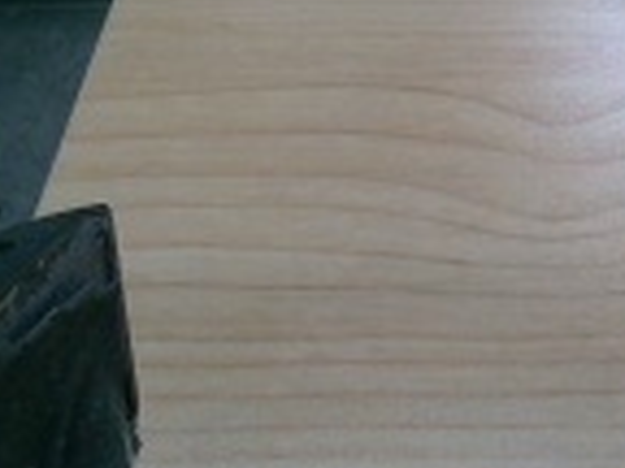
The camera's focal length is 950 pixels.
Pixel <158, 236> sits 165mm from the camera.
The real-world distance between pixel <444, 75> and pixel <154, 340> is approximately 78mm.
The vector from pixel <327, 305> to pixel <15, 361> has a length of 81mm.
Pixel <444, 75> lies at roughly 187mm from the camera.
The distance of pixel <536, 461> from pixel <158, 236> is about 74mm.
The range from the camera to pixel <327, 305> is 151mm.
The range from the camera to pixel <15, 361> is 74mm.
The distance from the camera to pixel <180, 88> is 191mm.
